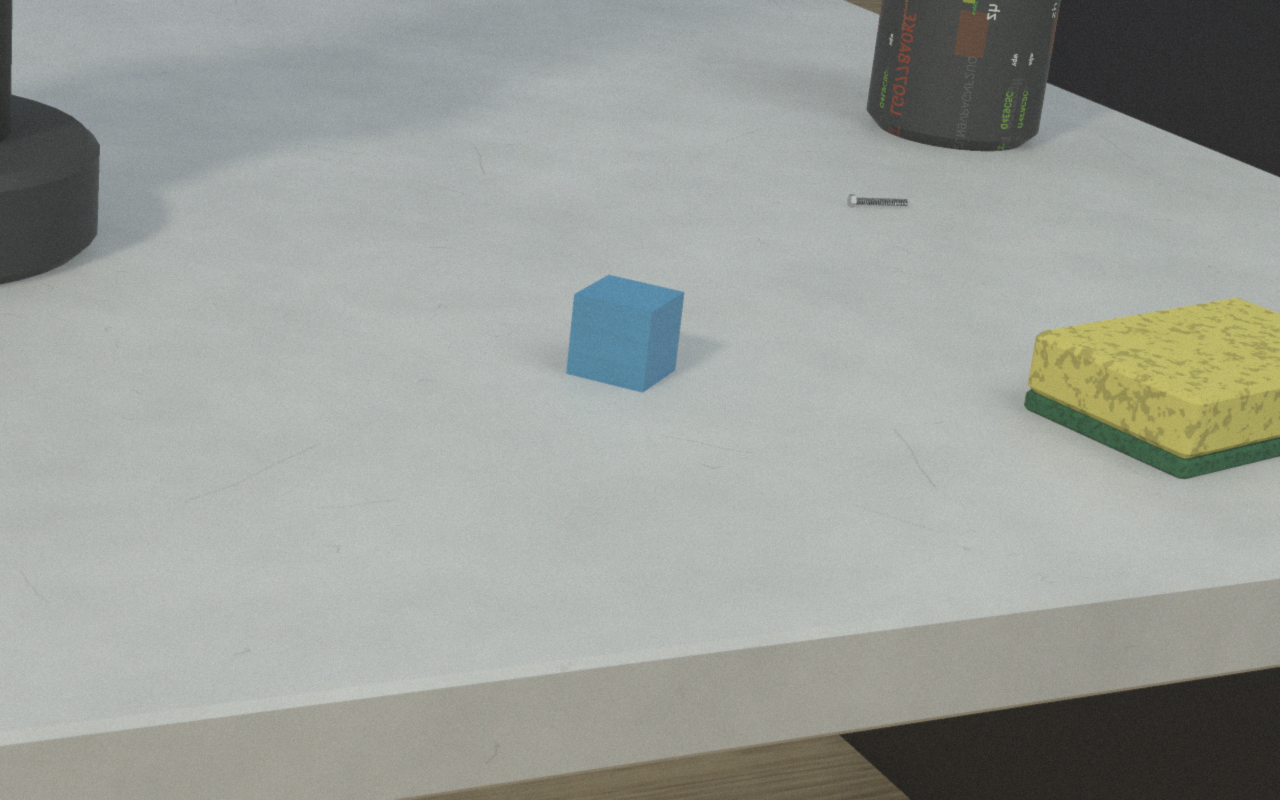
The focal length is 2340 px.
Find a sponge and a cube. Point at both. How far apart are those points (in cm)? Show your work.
Sponge: at (1167, 385), depth ≈ 67.0 cm
Cube: at (624, 333), depth ≈ 68.8 cm
Offset across the image ≈ 15.6 cm
Depth offset = 68.8 - 67.0 = 1.8 cm
Distance = √(offset across the image² + depth offset²) = √(15.6² + 1.8²) = 15.7 cm
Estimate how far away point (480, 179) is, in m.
0.897
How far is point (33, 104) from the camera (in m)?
0.793
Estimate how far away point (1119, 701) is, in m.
1.660
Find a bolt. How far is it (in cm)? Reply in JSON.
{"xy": [875, 201], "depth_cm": 91.9}
